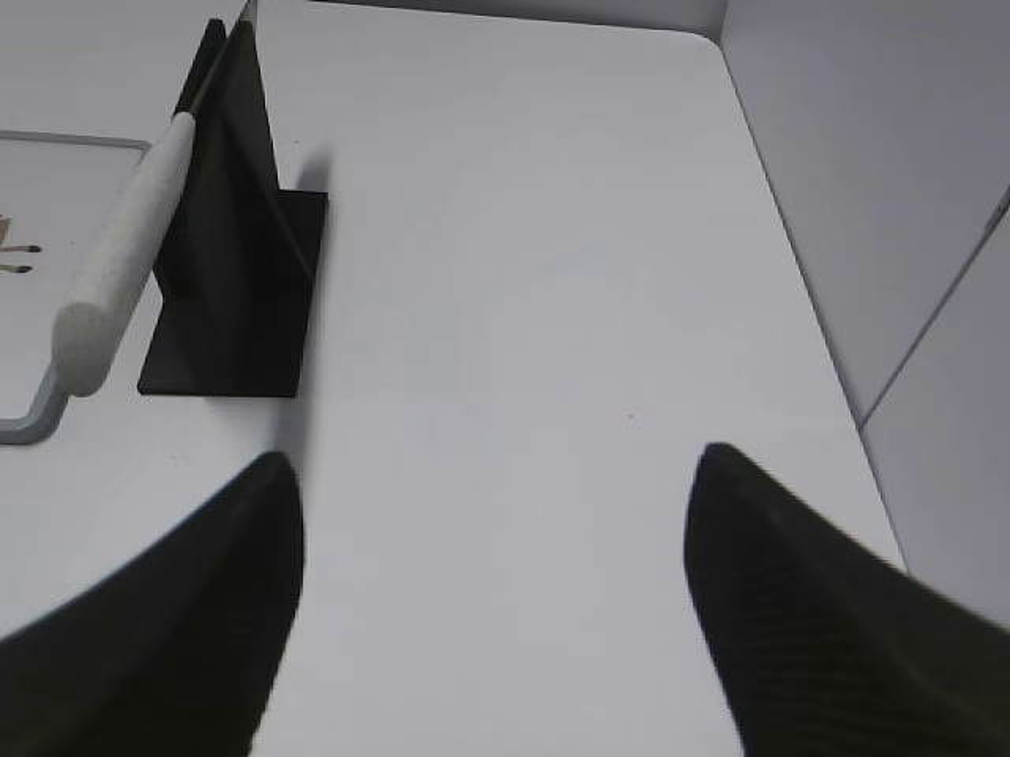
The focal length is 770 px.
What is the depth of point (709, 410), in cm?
42.3
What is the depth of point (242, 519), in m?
0.095
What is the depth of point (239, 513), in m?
0.096
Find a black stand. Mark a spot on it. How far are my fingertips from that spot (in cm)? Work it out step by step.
Where the fingertips would meet: at (500, 511), depth ≈ 12.1 cm
Black stand: at (237, 264), depth ≈ 38.9 cm
Ahead = object depth - fingertip depth = 38.9 - 12.1 = 26.8 cm
Right of the fingertips ≈ -13.4 cm
Down from the fingertips ≈ -6.8 cm
Straight-line distance = √(ahead² + right² + down²) = √(26.8² + (-13.4)² + (-6.8)²) = 30.7 cm
